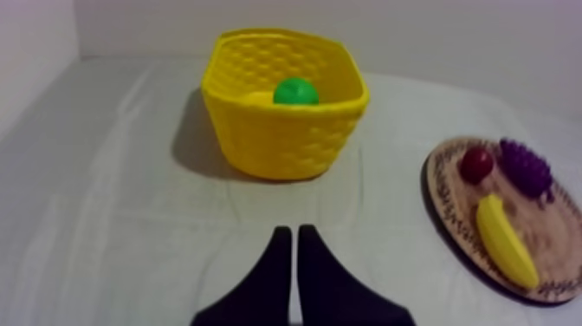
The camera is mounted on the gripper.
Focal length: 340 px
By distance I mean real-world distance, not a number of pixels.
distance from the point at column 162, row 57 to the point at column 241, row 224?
46.0cm.
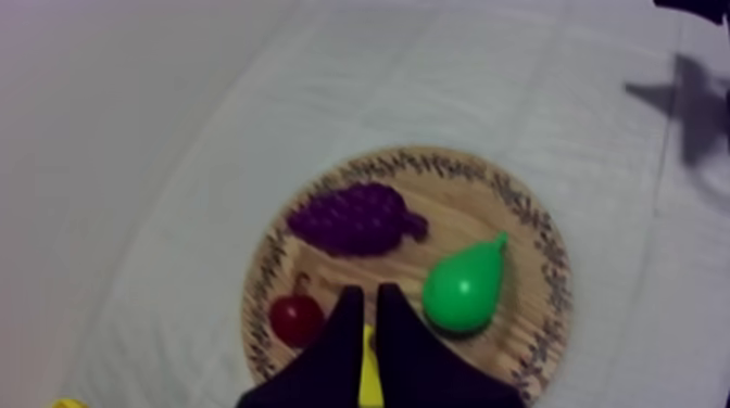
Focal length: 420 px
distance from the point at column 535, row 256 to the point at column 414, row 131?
20.6cm.
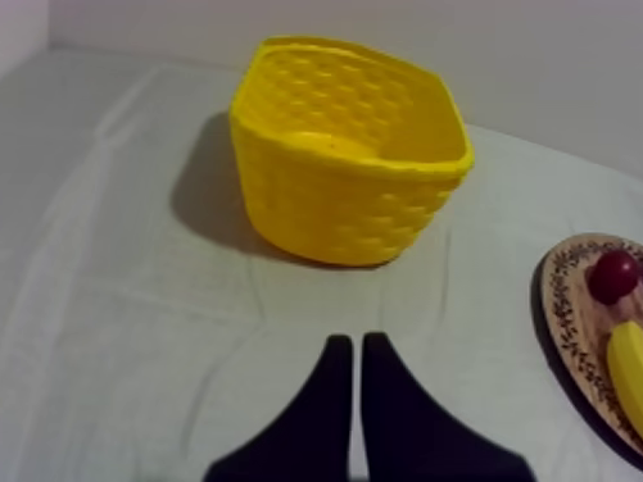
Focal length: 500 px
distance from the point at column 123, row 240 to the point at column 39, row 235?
7.6cm.
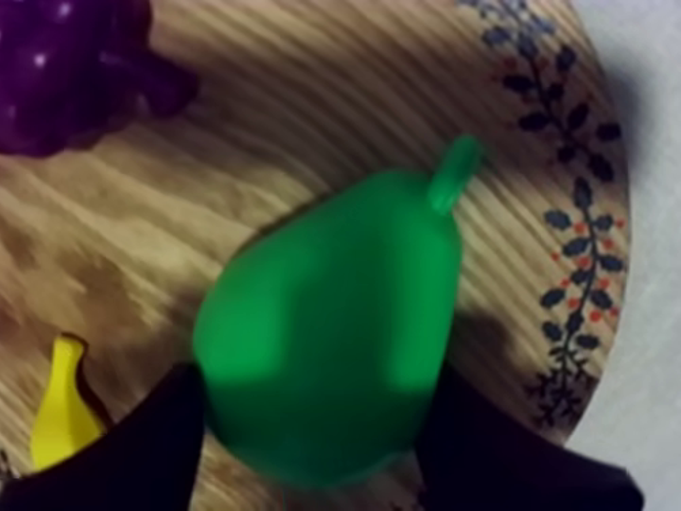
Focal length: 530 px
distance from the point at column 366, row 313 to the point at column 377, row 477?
10.1cm.
